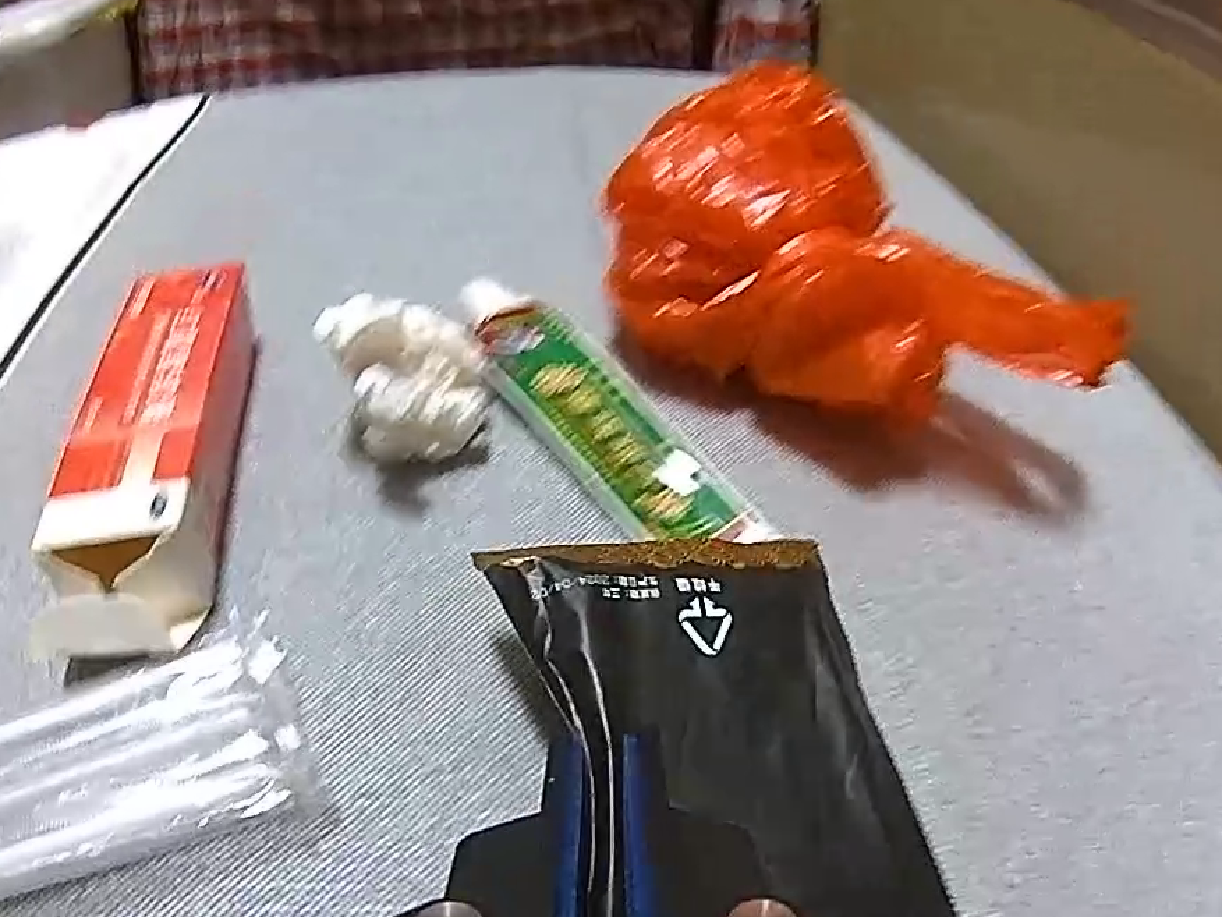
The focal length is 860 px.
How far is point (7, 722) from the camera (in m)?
0.14
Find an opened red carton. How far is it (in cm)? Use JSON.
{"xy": [155, 434], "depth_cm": 16.4}
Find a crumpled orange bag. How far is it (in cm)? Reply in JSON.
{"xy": [796, 252], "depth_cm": 18.7}
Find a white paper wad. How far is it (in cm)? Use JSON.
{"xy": [404, 372], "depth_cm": 18.5}
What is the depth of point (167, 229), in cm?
27.9
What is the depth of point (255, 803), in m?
0.14
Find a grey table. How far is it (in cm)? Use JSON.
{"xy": [1158, 754], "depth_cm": 15.2}
